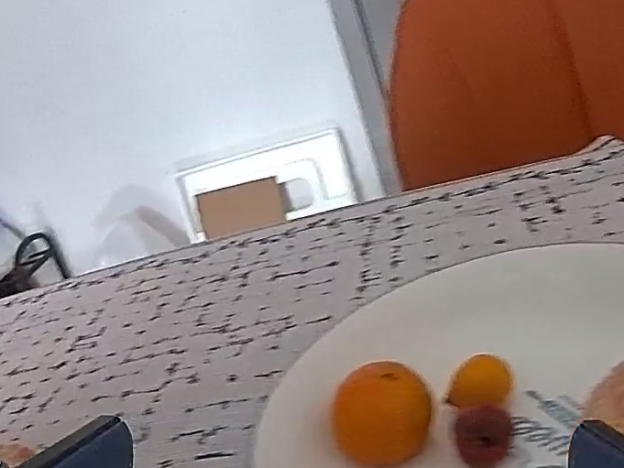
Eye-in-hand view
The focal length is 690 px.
1. Is it false that the dark red dried fruit located at <482, 429> sits left of the photo's centre?
yes
2. If this photo were mirrored left to right, would the dark red dried fruit located at <482, 429> end up on the left half?
yes
